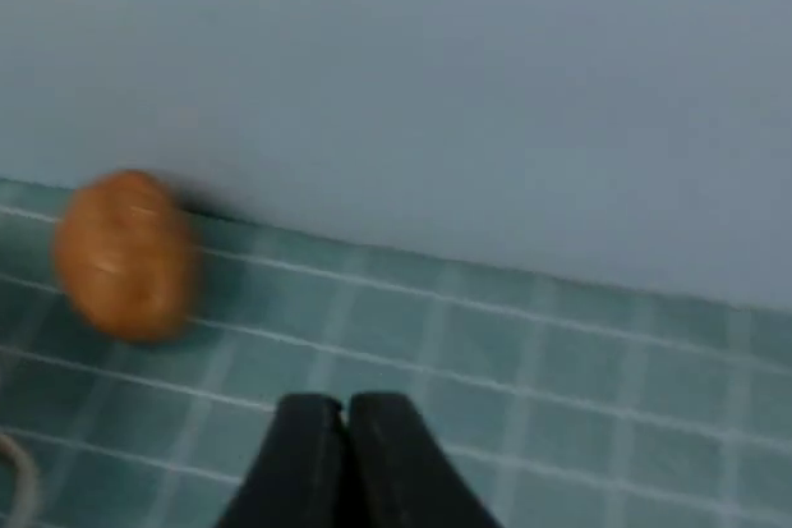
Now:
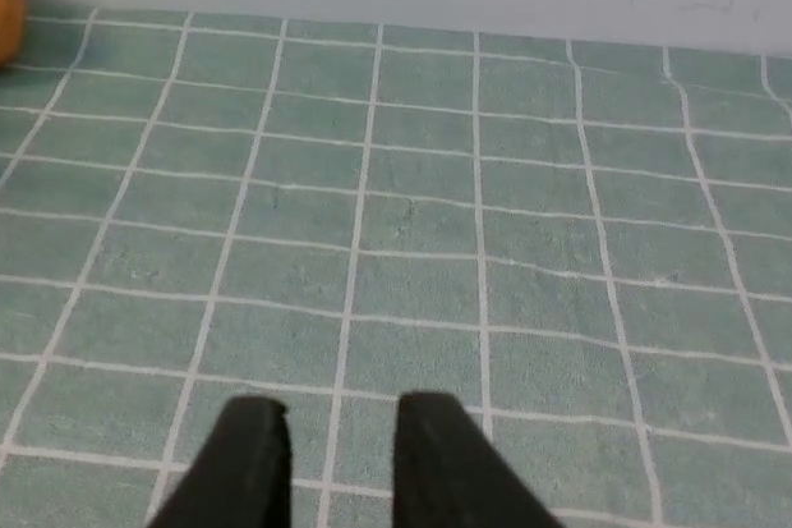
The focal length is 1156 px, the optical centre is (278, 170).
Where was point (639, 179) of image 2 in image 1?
out of view
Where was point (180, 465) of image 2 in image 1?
out of view
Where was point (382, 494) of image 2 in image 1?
on the gripper
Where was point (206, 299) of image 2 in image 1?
out of view
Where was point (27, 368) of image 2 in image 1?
out of view
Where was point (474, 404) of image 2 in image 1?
out of view
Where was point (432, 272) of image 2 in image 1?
out of view
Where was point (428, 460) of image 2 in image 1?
on the gripper
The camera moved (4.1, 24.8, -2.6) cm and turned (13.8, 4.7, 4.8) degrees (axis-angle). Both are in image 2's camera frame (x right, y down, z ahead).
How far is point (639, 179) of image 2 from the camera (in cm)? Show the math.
Match in image 1: out of view, so can't triangulate
Depth ≈ 47.2 cm
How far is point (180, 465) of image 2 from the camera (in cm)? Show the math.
Match in image 1: out of view, so can't triangulate
Depth ≈ 33.1 cm
